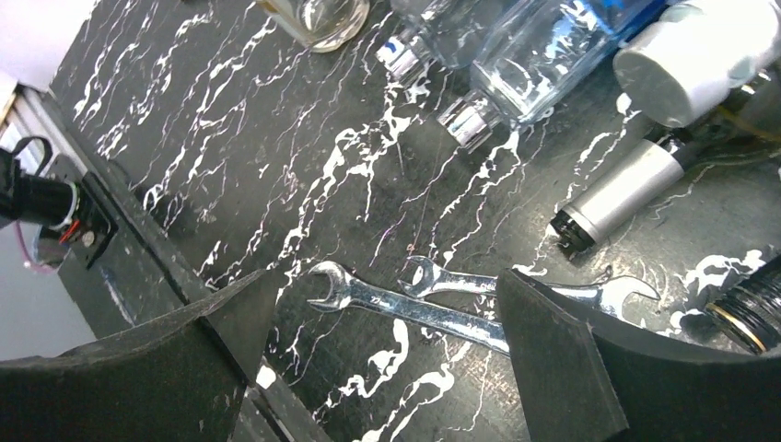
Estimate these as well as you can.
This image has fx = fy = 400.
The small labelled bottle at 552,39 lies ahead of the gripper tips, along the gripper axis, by 15.1cm.
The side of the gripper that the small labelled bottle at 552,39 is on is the right.
